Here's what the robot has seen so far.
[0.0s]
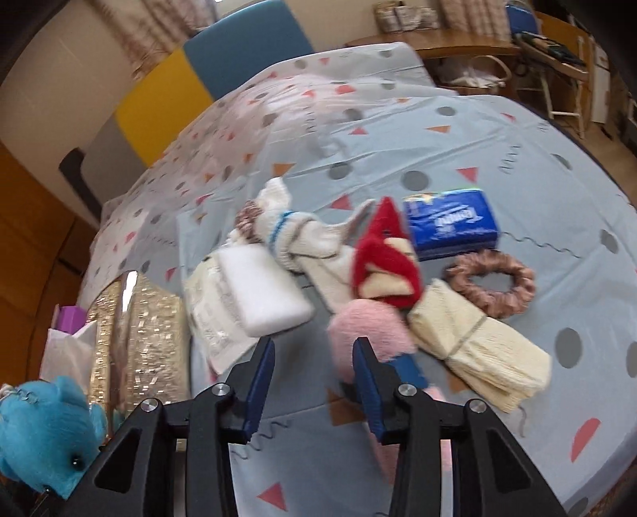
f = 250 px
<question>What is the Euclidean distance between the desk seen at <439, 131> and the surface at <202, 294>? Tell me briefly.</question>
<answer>Estimated: 34.2cm.</answer>
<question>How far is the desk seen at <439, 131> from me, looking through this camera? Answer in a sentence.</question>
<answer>The depth is 24.4cm.</answer>
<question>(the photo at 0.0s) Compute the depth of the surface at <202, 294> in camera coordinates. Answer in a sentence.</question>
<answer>The surface at <202, 294> sits about 22.4cm away.</answer>
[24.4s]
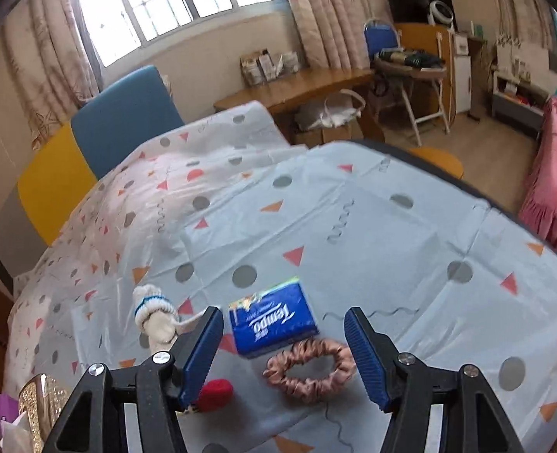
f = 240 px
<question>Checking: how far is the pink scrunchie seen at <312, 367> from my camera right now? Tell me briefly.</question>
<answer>Estimated at 17.5cm.</answer>
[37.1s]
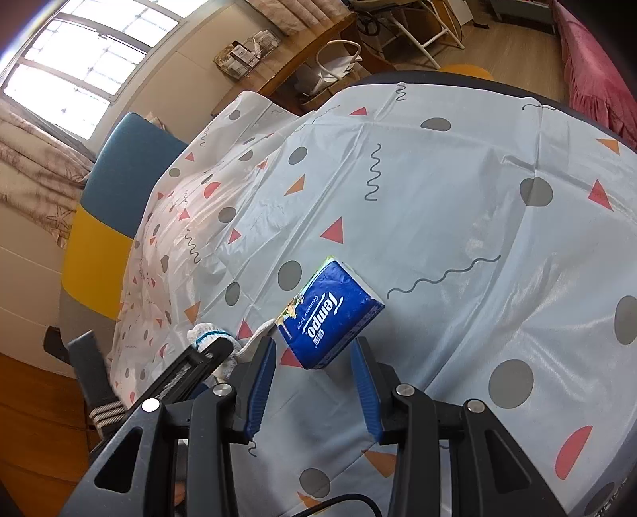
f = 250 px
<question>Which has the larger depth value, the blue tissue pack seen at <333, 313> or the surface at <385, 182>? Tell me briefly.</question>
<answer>The surface at <385, 182>, by depth.</answer>
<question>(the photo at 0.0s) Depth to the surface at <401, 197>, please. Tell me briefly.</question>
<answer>Estimated at 22.2cm.</answer>
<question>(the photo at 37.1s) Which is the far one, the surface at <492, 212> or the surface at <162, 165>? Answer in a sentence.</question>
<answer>That would be the surface at <162, 165>.</answer>
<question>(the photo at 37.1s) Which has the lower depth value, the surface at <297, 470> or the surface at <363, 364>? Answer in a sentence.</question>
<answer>The surface at <363, 364> is closer to the camera.</answer>
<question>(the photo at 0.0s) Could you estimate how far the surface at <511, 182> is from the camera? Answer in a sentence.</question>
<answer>The camera is 17.5cm from the surface at <511, 182>.</answer>
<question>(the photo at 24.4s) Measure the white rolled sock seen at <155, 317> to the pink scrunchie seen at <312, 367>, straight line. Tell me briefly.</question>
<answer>roughly 16.6cm</answer>
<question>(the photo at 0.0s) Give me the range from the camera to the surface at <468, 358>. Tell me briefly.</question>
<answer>Roughly 11.9cm.</answer>
